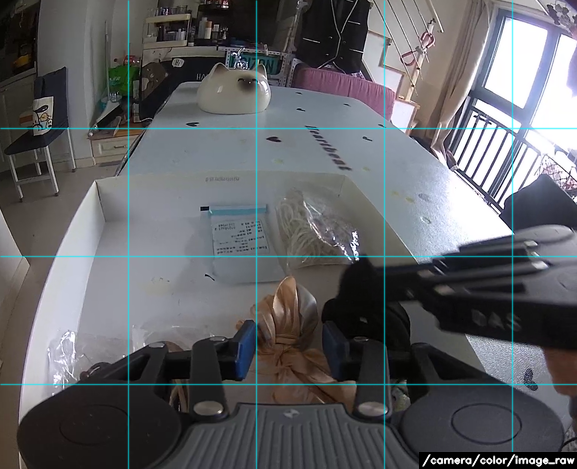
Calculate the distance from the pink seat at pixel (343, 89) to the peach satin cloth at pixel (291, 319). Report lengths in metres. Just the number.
1.93

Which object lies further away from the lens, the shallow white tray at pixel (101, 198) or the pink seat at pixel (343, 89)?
pink seat

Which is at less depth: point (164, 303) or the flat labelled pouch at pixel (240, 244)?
point (164, 303)

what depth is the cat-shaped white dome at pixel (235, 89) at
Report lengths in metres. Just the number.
0.56

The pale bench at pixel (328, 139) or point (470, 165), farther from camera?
point (470, 165)

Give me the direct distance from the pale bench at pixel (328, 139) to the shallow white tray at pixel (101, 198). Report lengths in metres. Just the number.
0.46

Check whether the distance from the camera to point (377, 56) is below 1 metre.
No.

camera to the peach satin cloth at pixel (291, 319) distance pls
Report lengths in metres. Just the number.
0.16

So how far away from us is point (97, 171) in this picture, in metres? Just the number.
1.68

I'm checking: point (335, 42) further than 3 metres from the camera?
No.

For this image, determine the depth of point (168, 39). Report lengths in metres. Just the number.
1.45

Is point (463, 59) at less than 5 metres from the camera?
Yes.

